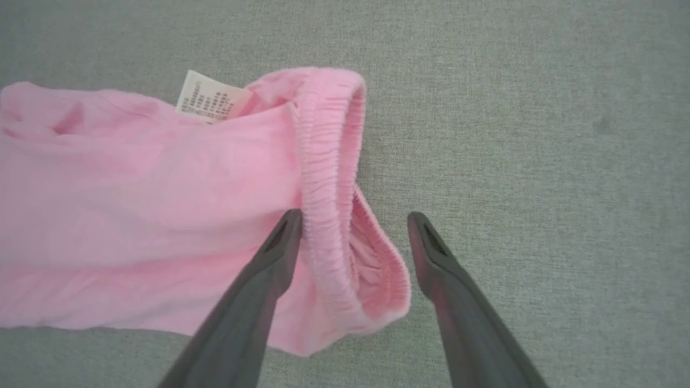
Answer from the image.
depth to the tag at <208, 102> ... 171 millimeters
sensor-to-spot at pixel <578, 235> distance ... 138 millimeters
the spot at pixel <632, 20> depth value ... 160 millimeters
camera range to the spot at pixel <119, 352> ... 167 millimeters
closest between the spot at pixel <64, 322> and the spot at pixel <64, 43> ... the spot at pixel <64, 322>
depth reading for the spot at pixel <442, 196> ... 148 millimeters
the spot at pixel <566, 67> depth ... 156 millimeters
